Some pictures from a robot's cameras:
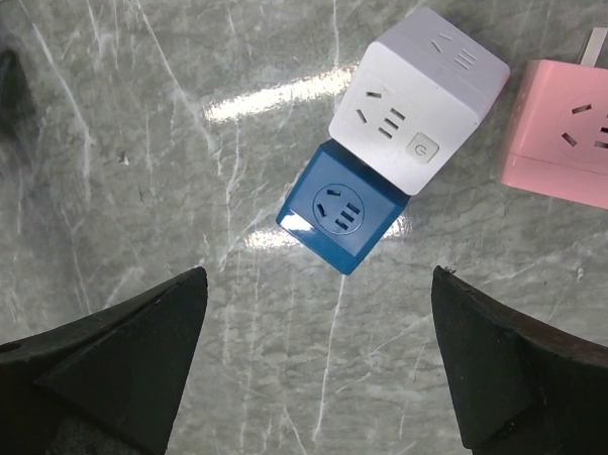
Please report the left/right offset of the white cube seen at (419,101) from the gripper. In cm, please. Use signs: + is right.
+4.4
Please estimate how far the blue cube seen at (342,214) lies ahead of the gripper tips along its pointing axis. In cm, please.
7.2
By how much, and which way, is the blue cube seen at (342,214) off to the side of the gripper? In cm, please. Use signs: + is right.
+1.2
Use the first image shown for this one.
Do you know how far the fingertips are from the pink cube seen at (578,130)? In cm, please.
13.4
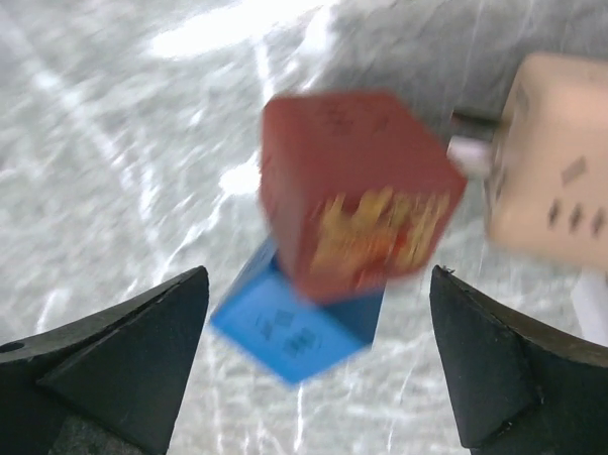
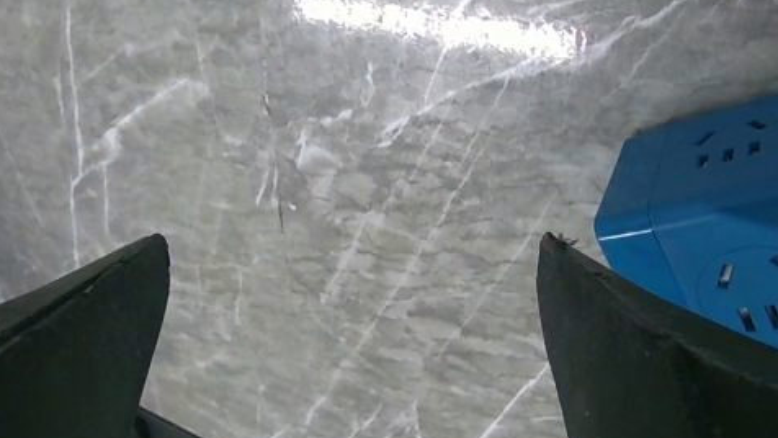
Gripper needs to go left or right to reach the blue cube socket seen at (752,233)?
right
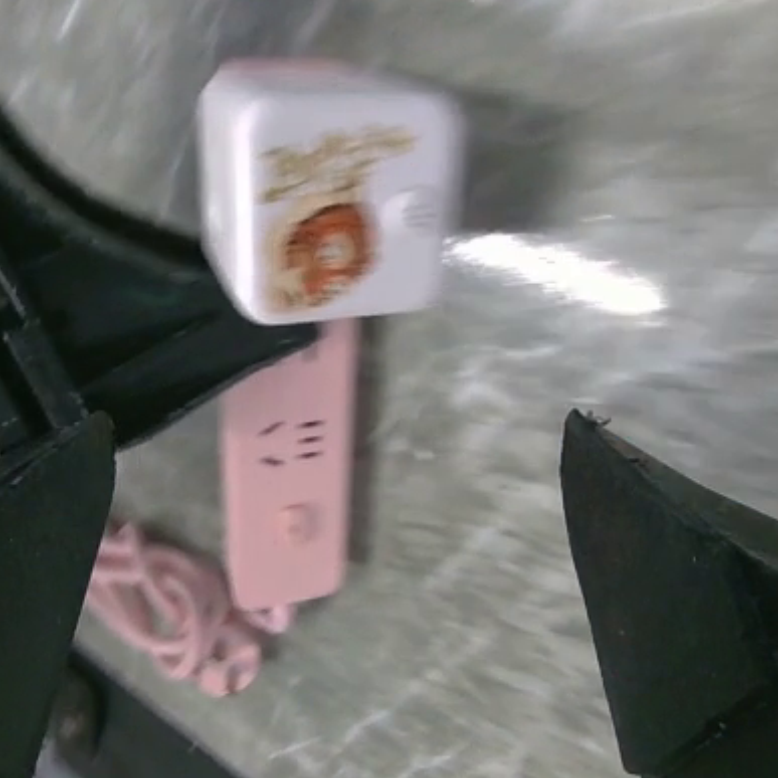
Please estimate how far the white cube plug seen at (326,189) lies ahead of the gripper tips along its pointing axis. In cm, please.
6.5
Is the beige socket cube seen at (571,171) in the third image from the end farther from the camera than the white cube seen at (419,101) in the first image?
no
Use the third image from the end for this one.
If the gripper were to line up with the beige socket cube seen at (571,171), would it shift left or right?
right
